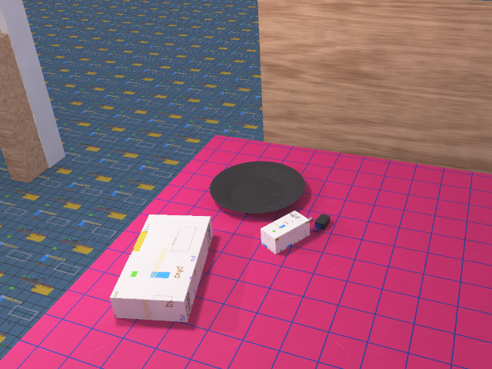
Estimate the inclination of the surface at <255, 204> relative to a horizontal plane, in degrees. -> Roughly 4°.
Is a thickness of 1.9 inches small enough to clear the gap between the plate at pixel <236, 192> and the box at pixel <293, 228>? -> Nope.
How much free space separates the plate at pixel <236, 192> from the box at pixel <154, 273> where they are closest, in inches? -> Roughly 2.1 inches.
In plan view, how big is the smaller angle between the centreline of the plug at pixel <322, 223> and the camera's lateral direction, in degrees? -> Roughly 57°.
